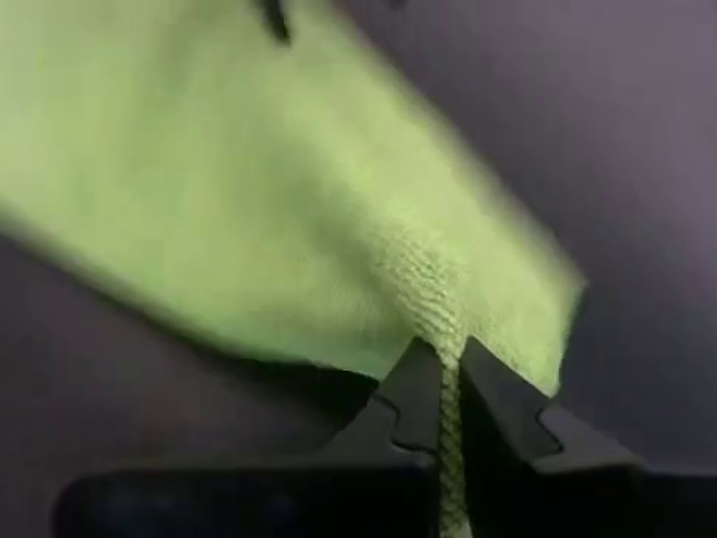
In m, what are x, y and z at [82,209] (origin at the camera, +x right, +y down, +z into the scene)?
(-0.093, -0.020, 0.173)

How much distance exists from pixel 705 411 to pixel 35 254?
273mm

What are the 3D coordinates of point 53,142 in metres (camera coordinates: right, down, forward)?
(-0.103, -0.043, 0.173)

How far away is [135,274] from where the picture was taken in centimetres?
17.1

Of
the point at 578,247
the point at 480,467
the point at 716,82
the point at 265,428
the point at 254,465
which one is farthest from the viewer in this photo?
the point at 716,82

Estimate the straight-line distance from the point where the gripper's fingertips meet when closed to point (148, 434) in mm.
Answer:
112

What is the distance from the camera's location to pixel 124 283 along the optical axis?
0.172m

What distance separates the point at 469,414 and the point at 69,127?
16.7cm

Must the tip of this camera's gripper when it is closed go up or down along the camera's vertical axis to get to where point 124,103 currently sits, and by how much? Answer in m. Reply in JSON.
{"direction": "up", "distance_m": 0.077}

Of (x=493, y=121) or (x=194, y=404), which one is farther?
(x=493, y=121)

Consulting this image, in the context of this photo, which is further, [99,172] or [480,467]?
[99,172]

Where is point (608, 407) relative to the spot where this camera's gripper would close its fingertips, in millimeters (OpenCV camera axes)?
(83, 39, 84)

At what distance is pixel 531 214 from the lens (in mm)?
220

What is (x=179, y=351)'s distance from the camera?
6.86 inches

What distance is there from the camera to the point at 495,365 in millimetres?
85

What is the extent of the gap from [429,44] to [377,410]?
0.727 ft

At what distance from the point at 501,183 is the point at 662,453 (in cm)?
13.5

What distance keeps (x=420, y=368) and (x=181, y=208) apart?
122 mm

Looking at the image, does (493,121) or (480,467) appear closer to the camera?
(480,467)

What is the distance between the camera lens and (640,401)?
0.194 meters

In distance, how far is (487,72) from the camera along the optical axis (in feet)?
0.801

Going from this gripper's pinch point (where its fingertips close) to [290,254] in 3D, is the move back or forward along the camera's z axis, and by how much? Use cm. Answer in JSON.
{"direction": "forward", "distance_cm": 6.3}

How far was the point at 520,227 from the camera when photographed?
0.691 feet

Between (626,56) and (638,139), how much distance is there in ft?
0.189

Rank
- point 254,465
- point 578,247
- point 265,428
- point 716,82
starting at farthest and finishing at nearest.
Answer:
point 716,82 → point 578,247 → point 265,428 → point 254,465

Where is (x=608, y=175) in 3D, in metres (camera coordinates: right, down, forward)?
(0.128, -0.048, 0.236)

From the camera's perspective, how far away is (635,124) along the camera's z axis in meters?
0.250
